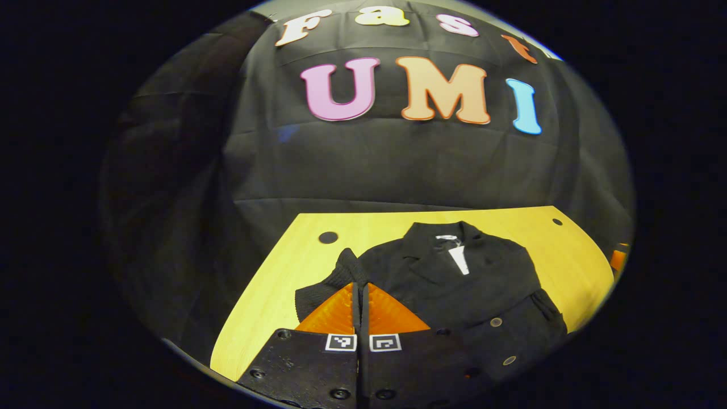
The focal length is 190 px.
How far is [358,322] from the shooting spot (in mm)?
78

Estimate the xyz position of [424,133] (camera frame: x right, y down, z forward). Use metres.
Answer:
(0.202, -0.274, 0.526)

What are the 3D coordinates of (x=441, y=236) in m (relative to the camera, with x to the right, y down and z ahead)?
(0.177, 0.078, 0.379)

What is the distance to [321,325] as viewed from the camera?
7.4 centimetres

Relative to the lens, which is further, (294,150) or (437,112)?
(294,150)

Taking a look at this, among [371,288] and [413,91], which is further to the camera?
[413,91]

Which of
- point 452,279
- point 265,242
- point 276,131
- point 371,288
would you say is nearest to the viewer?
point 371,288

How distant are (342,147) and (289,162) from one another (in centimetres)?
22.3

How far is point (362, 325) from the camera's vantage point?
0.076 meters

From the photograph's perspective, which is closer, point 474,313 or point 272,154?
point 474,313

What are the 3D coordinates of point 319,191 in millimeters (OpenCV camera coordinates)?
(-171, -65, 677)

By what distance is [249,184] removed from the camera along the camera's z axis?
0.673 metres

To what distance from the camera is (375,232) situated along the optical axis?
437 millimetres

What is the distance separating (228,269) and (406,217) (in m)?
0.716

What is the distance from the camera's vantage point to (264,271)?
30.7 cm

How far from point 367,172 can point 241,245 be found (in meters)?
0.654

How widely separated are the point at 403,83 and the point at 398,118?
15.4 cm

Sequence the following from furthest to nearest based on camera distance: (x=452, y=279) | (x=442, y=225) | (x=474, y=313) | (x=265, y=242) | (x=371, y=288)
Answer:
(x=265, y=242) → (x=442, y=225) → (x=452, y=279) → (x=474, y=313) → (x=371, y=288)

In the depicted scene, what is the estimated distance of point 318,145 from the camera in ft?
1.973

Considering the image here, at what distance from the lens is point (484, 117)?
0.449 meters

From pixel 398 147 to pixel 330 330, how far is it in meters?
0.592

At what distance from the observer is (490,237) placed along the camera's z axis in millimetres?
338

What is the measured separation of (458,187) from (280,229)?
2.588 ft
